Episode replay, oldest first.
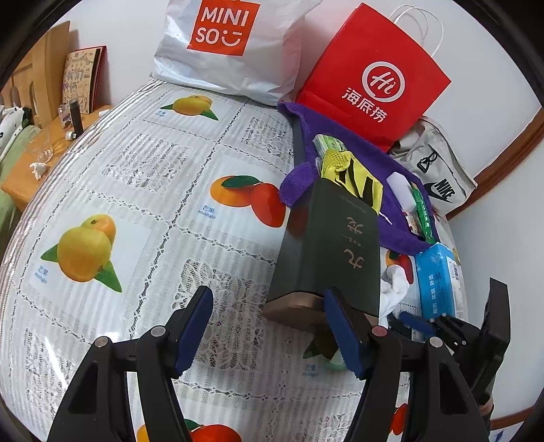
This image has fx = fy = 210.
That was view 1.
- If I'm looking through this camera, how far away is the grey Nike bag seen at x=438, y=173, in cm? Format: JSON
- {"value_cm": 36.8}
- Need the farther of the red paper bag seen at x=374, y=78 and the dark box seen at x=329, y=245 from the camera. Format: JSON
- {"value": "red paper bag"}
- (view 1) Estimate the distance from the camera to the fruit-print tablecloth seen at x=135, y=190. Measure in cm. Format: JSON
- {"value_cm": 16.4}
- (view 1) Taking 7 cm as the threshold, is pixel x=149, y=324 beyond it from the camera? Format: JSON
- {"value": true}
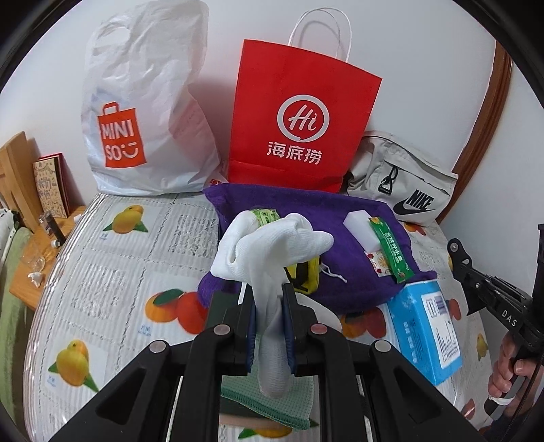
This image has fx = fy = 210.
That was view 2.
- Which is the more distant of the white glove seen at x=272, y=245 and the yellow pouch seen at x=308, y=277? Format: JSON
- {"value": "yellow pouch"}
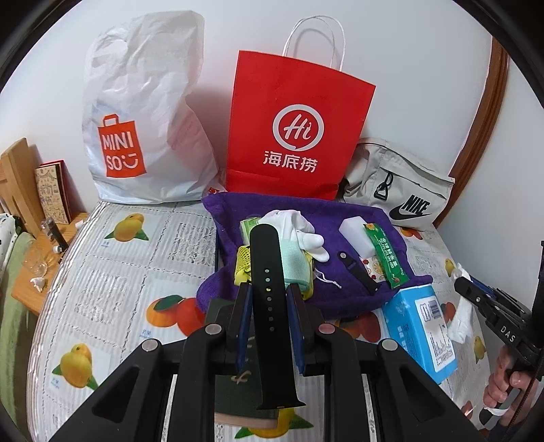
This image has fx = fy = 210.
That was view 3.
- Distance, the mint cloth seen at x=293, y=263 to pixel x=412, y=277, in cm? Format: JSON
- {"value_cm": 23.5}
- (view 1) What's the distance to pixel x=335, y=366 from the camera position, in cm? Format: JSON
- {"value_cm": 16.2}
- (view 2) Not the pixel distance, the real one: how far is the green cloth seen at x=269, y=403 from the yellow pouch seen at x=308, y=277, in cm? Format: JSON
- {"value_cm": 18.0}
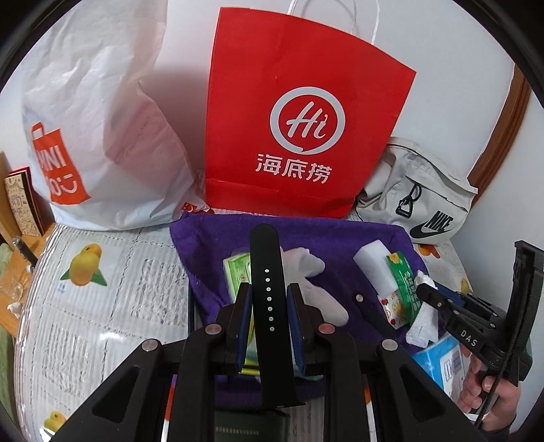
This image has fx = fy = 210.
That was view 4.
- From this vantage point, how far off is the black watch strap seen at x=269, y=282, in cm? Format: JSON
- {"value_cm": 12.5}
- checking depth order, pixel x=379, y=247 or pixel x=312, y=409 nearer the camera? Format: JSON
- {"value": "pixel x=312, y=409"}
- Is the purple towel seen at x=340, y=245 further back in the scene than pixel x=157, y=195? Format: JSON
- {"value": true}
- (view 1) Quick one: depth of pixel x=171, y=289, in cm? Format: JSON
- {"value_cm": 14.4}
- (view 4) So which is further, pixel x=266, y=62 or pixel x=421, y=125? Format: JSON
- {"value": "pixel x=421, y=125"}
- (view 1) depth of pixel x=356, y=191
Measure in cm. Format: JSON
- {"value_cm": 25.0}
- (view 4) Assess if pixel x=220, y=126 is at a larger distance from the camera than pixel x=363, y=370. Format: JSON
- {"value": true}
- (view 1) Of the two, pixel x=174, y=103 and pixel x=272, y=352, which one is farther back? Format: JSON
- {"value": "pixel x=174, y=103"}
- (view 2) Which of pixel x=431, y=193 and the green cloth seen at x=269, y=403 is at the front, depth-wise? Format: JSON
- {"value": "green cloth seen at x=269, y=403"}
